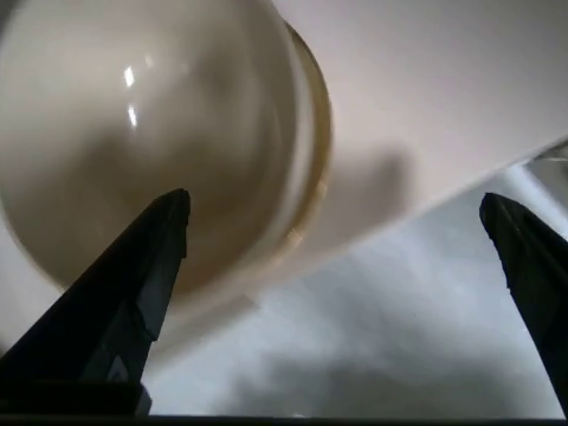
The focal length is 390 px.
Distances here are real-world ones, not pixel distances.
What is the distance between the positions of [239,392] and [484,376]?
1.273ft

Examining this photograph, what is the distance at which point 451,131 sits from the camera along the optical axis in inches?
6.67

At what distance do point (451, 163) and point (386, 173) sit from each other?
0.03 meters

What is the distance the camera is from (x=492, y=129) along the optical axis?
163 millimetres

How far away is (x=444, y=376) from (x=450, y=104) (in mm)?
502

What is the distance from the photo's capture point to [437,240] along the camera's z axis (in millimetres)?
545

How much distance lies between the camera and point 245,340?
25.64 inches

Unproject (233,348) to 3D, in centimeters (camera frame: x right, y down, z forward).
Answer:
(-8.4, 22.9, 65.9)

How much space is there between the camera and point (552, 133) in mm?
154

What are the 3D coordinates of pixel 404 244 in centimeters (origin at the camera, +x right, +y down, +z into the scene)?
(17.8, 4.6, 56.2)

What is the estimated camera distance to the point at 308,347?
24.23 inches

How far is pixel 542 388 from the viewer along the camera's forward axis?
507 mm

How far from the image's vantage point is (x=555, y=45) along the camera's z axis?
0.15 m

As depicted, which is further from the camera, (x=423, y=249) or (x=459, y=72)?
(x=423, y=249)

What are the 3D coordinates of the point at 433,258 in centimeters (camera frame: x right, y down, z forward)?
(21.7, 6.6, 54.8)

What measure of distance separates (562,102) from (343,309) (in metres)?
0.48

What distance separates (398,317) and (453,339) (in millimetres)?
83

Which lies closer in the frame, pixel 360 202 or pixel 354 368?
pixel 360 202

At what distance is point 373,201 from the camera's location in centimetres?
18.5

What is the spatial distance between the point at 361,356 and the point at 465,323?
0.532ft
